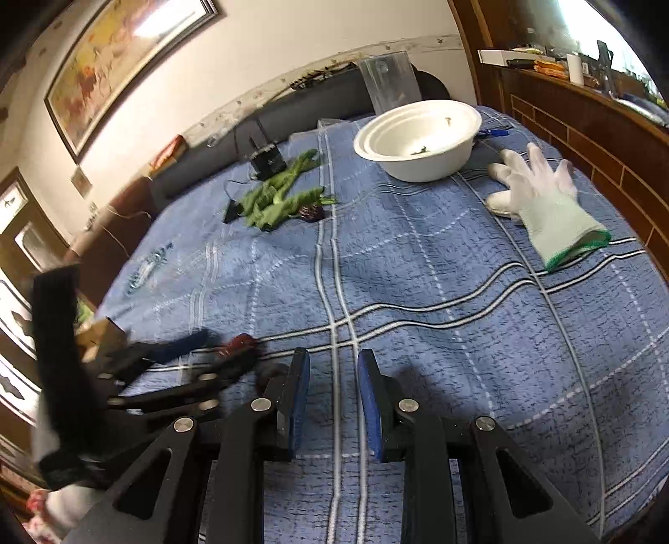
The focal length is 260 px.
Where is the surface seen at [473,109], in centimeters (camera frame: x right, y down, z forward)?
(15.6, -19.6, 19.6)

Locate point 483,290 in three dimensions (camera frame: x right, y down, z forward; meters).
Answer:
(0.098, 0.001, 0.143)

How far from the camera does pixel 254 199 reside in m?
0.356

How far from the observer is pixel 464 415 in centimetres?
10.4

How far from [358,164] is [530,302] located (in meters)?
0.285

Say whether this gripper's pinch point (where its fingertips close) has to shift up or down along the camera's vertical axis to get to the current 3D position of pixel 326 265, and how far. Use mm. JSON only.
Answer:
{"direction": "up", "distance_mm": 54}

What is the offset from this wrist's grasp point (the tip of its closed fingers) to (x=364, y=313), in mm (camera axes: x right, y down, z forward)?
(20, -21, 30)

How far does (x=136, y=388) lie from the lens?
21.0 cm

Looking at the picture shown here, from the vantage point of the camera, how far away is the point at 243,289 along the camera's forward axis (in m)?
0.235

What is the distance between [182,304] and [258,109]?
126.4 centimetres

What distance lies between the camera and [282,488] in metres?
0.112

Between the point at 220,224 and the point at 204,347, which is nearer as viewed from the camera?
the point at 204,347

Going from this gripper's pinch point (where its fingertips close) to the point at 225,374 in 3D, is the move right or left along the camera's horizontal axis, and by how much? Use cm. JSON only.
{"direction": "left", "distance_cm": 6.7}

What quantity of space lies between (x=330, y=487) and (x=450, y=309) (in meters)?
0.127

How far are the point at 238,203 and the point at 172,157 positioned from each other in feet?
4.530

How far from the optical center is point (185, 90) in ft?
3.362

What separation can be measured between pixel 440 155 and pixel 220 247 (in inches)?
10.60

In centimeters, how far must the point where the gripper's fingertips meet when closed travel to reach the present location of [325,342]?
4.1

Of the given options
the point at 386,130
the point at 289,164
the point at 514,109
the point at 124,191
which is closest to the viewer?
the point at 386,130

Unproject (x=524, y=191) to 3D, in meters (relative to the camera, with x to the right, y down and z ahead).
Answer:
(0.156, -0.078, 0.151)

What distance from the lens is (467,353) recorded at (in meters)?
0.127

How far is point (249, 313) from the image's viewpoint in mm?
214

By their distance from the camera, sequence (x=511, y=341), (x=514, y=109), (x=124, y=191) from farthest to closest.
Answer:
(x=124, y=191), (x=514, y=109), (x=511, y=341)

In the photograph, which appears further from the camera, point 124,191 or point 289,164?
point 124,191

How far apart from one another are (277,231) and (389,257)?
146 mm

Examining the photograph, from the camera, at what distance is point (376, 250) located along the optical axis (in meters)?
0.204

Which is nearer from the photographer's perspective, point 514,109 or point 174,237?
point 174,237
